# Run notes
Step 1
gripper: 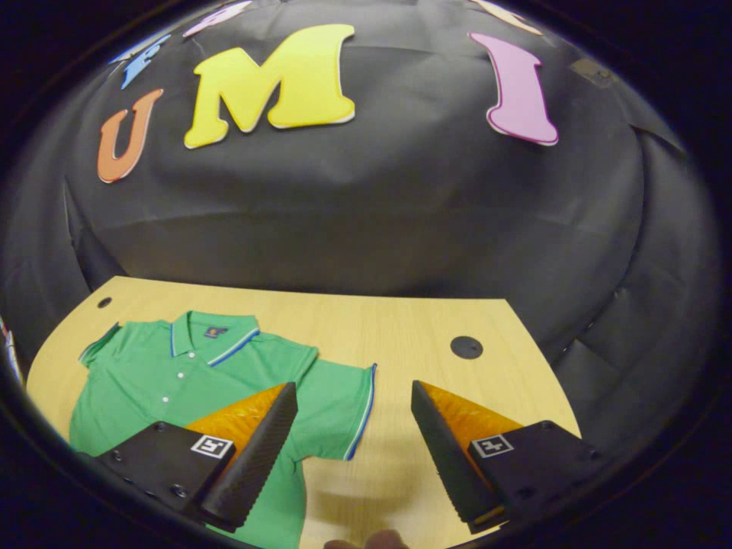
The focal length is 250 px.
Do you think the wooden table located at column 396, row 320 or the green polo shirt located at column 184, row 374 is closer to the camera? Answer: The green polo shirt.
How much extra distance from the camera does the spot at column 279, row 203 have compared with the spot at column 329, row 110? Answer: 0.086 m.
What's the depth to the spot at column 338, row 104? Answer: 0.306 m.
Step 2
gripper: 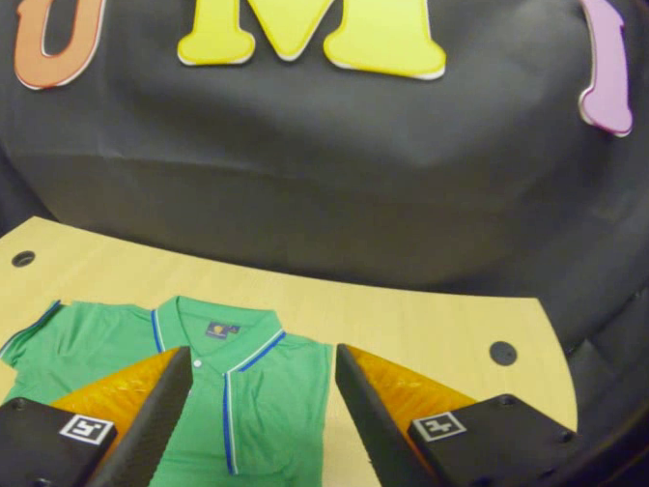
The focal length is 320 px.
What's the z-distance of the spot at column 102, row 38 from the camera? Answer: 0.284 m.
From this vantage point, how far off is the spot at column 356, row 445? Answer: 0.268 m.
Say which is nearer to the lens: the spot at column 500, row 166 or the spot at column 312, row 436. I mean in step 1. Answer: The spot at column 312, row 436.
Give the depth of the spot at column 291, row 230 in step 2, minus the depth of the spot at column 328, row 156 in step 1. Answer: 0.120 m.
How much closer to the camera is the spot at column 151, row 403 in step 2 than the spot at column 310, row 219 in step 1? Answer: 0.327 m.
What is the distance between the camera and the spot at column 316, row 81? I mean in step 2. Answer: 0.342 m.
